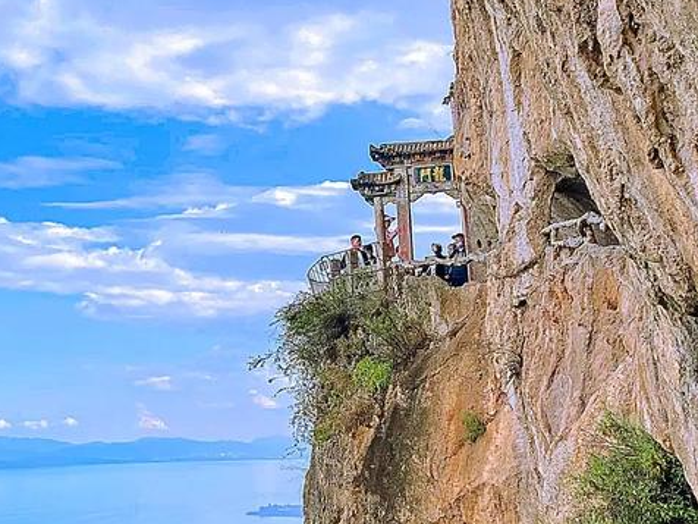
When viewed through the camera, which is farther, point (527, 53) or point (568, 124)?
point (527, 53)

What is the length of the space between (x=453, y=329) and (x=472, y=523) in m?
3.14

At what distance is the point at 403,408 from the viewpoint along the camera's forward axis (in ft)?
51.1

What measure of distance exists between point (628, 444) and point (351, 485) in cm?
608

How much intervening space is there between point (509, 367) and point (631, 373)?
301 cm

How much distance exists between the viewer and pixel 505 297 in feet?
45.6

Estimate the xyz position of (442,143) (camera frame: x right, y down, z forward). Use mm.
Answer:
(1929, -2516, 21638)

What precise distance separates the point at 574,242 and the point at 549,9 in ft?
19.7

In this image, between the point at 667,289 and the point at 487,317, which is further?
the point at 487,317

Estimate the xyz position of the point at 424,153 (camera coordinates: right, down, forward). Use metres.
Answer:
(1.57, -2.31, 21.73)

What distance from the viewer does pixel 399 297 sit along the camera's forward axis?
17.3 m

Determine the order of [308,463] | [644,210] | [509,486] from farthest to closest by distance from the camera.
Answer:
[308,463] > [509,486] > [644,210]

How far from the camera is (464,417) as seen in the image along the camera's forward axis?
14.7 m

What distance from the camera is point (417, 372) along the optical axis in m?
16.0

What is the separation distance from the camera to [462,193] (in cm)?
1900

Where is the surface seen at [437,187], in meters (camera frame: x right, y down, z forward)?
(1.83, -1.58, 21.53)

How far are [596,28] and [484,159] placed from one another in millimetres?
8657

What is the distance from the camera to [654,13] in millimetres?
5836

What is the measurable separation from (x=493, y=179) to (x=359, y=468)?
15.8 ft

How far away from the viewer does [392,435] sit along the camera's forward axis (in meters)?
15.4

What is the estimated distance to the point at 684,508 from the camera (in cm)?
1011

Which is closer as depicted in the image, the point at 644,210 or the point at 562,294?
the point at 644,210

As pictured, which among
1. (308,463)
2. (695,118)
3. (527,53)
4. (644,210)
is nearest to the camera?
(695,118)
